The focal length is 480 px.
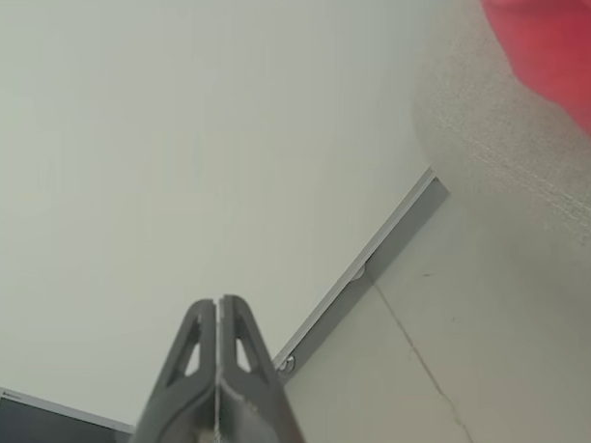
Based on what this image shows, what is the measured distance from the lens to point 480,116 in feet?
1.088

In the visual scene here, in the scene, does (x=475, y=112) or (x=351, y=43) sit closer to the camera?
(x=475, y=112)

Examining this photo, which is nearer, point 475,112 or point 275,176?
point 475,112

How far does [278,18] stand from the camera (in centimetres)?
64.3

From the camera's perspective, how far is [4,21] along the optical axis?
0.551m

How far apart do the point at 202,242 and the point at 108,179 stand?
0.581 ft

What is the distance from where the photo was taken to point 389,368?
30.31 inches

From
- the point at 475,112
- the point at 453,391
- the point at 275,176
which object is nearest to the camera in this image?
the point at 475,112

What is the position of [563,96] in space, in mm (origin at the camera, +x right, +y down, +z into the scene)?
(112, -52, 227)

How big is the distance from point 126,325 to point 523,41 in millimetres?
724

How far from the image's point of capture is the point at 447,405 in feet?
2.158

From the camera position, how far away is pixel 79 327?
76.1 cm

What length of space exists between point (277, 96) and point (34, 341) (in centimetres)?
57.4

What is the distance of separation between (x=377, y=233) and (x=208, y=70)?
38.2 centimetres

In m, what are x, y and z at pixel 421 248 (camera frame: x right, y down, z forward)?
(0.207, 0.048, 0.843)

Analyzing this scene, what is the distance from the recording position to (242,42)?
642mm

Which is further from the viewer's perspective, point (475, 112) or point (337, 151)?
point (337, 151)

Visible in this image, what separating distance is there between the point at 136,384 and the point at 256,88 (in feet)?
1.895

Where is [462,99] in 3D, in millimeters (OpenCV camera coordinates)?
(110, -81, 354)

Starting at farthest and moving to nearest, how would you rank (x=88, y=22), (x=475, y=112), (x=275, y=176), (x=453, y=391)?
(x=275, y=176) > (x=453, y=391) > (x=88, y=22) > (x=475, y=112)

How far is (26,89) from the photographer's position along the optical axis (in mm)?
588

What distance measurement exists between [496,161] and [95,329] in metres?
0.690

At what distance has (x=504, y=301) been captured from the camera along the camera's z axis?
2.193 ft
